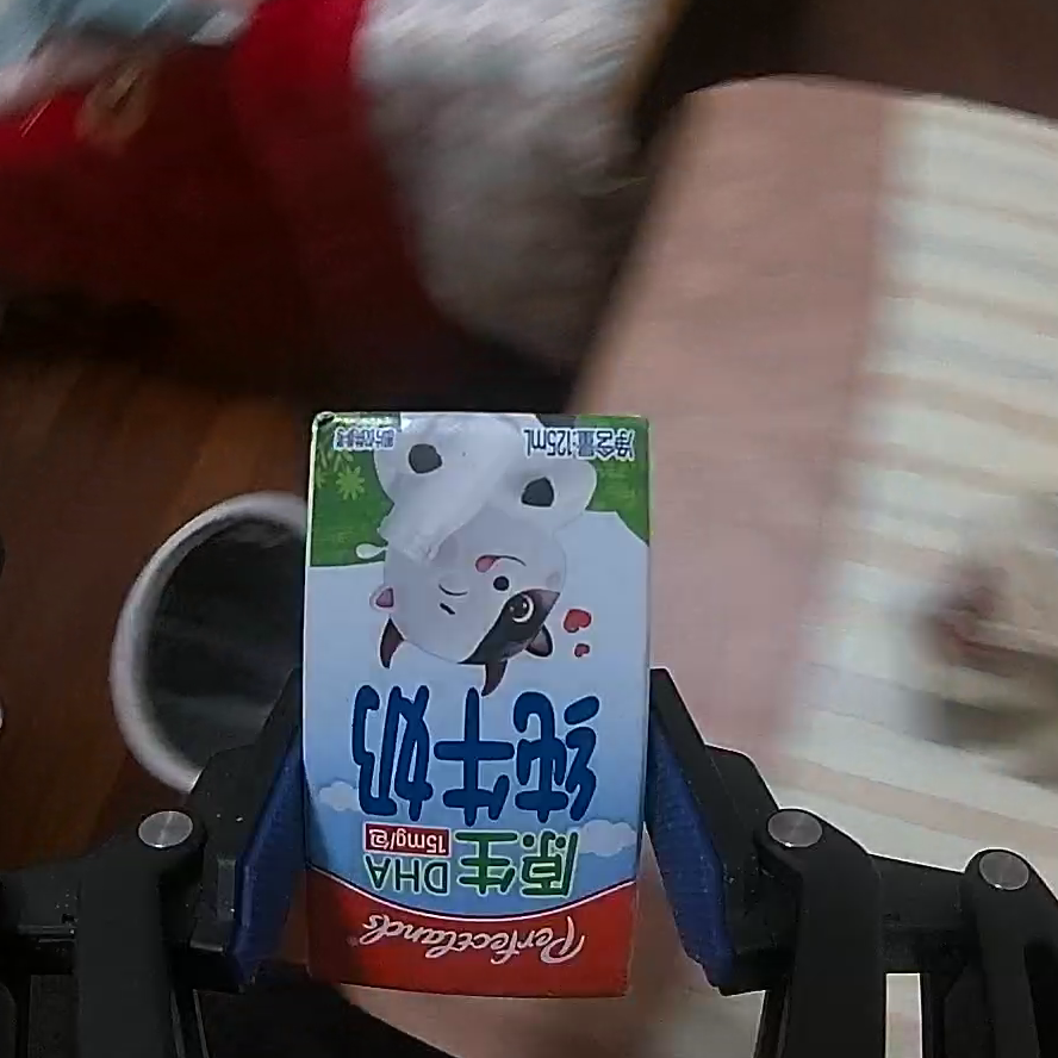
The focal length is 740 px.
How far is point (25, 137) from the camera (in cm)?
79.7
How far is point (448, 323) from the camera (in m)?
0.764
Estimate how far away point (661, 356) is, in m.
0.350
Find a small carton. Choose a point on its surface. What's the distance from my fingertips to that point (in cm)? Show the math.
Where the fingertips would meet: at (484, 701), depth ≈ 12.9 cm
Small carton: at (473, 552), depth ≈ 9.9 cm
Ahead = object depth − fingertip depth = 9.9 − 12.9 = -3.0 cm
Right of the fingertips ≈ -0.2 cm
Down from the fingertips ≈ -2.9 cm
Distance = √(ahead² + right² + down²) = √((-3.0)² + (-0.2)² + (-2.9)²) = 4.2 cm
